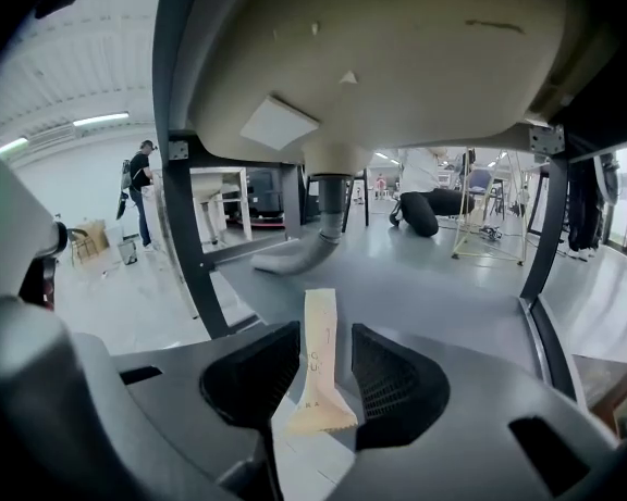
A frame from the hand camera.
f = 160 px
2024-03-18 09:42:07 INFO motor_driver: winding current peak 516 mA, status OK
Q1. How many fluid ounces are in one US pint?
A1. There are 16 US fluid ounces in one US pint.

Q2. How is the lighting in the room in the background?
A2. Bright, with white overhead lights

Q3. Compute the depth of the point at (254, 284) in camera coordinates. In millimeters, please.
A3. Maybe 307 millimeters.

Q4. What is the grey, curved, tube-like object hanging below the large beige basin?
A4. It is a drain pipe.

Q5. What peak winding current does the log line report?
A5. 516 mA

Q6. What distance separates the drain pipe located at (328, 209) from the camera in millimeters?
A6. 205 millimeters or so.

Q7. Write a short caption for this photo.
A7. A gripper with black pads reaches under a basin in a bright workspace with people in the background.

